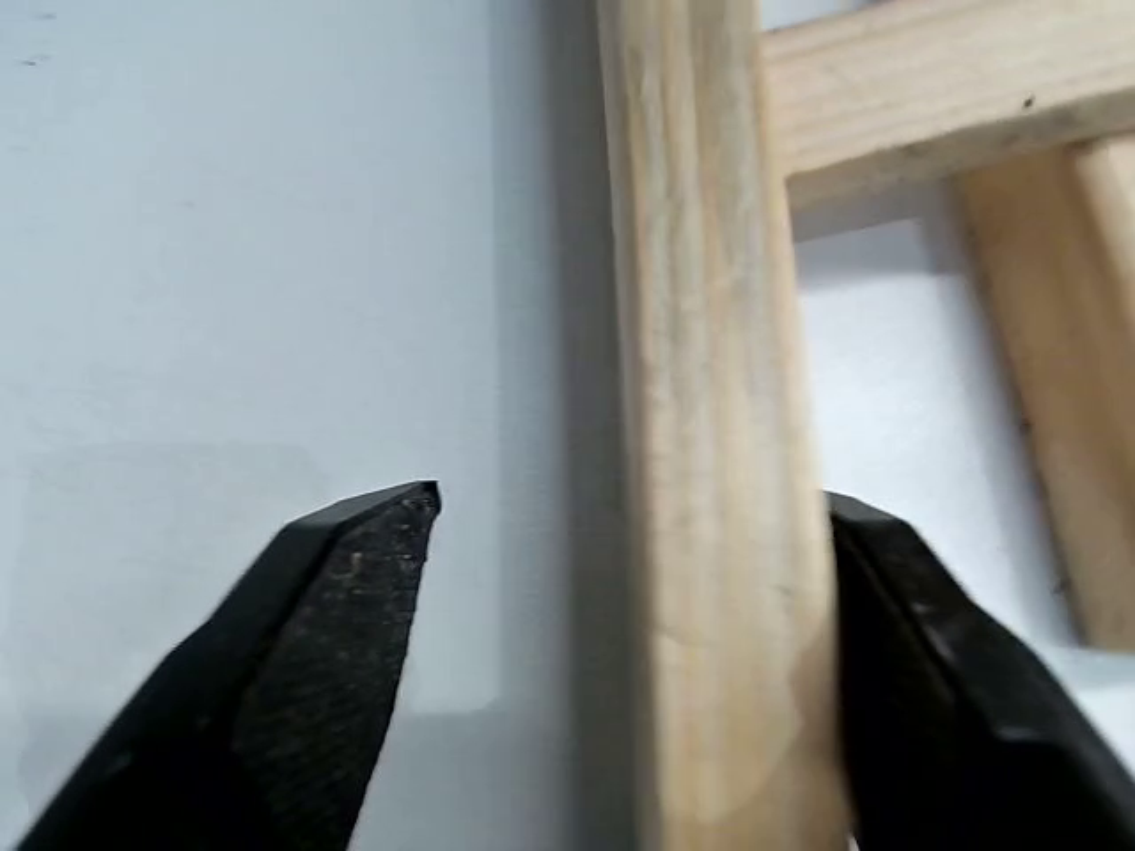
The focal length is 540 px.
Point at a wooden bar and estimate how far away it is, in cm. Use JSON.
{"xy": [738, 749], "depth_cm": 6.5}
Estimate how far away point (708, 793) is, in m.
0.064
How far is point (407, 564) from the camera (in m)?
0.087
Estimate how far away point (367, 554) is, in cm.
7.5
